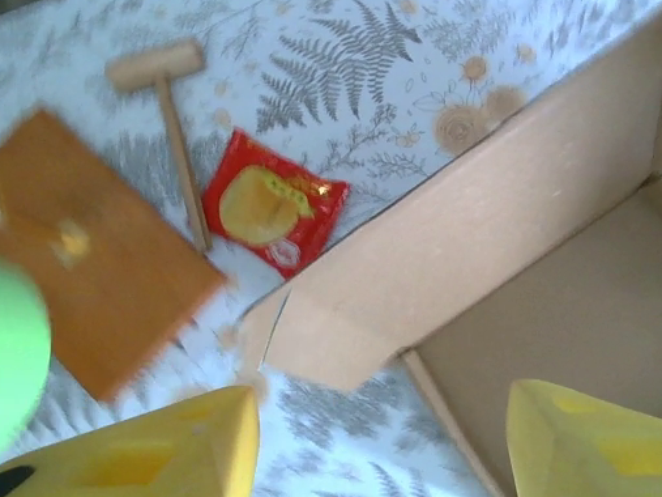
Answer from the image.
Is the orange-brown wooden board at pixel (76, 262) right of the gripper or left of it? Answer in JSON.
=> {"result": "left"}
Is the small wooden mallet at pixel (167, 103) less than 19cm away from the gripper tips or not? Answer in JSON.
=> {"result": false}
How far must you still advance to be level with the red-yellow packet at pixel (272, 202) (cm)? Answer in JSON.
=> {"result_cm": 27.9}
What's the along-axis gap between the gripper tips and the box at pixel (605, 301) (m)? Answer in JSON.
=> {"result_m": 0.227}
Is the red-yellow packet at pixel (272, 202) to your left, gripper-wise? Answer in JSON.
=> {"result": true}
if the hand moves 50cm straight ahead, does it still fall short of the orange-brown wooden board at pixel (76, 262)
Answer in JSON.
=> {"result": false}
